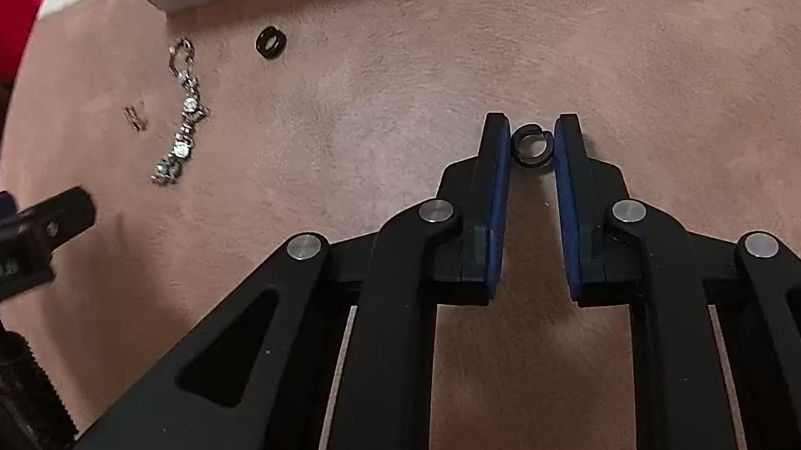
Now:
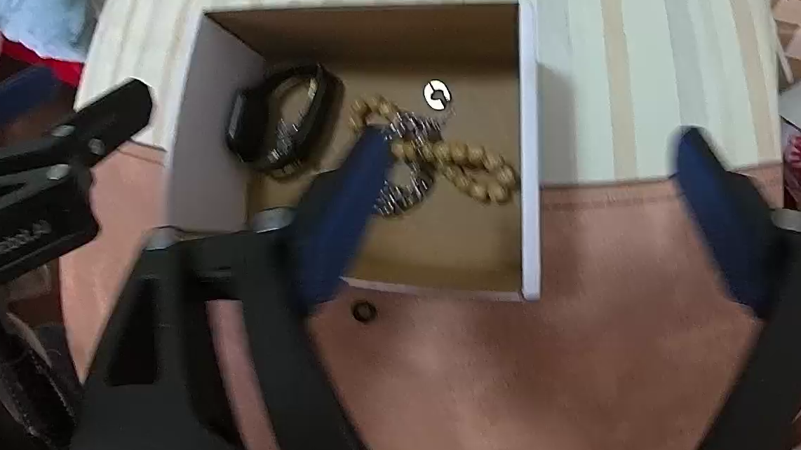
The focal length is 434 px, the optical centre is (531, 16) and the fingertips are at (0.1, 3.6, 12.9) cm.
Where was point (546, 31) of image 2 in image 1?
out of view
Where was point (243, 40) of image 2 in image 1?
out of view
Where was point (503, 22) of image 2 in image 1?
out of view
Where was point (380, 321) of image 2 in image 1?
[291, 50]
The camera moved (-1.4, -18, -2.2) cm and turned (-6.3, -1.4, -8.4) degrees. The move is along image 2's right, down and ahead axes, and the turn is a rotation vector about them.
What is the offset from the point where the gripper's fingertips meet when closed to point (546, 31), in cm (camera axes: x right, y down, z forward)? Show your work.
Same point in image 1: out of view, so can't triangulate
Estimated depth ≈ 25.0 cm
Right of the camera = (x - centre x) × depth / focal length = (546 - 531) × 25.0 / 434 = 0.9 cm
Down from the camera = (y - centre y) × depth / focal length = (31 - 16) × 25.0 / 434 = 0.9 cm
Offset = (right, down, depth) - fingertips = (0.9, 0.9, 25.0) - (0.1, 3.6, 12.9) = (0.8, -2.7, 12.1) cm
Between the fingers? no
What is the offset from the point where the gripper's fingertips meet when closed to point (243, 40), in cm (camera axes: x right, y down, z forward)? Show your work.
Same point in image 1: out of view, so can't triangulate
Estimated depth ≈ 21.1 cm
Right of the camera ≈ -16.7 cm
Down from the camera ≈ 1.4 cm
Offset = (right, down, depth) - fingertips = (-16.7, 1.4, 21.1) - (0.1, 3.6, 12.9) = (-16.8, -2.2, 8.2) cm
Between the fingers? no
